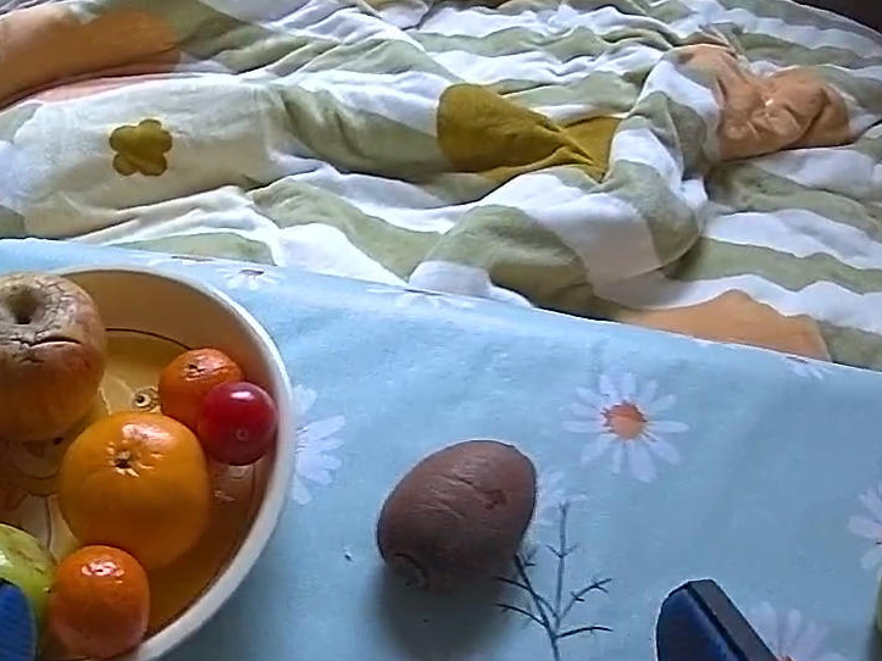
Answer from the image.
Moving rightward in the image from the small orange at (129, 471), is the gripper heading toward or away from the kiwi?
Toward.

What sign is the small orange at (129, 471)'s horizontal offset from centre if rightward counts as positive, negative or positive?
Negative.

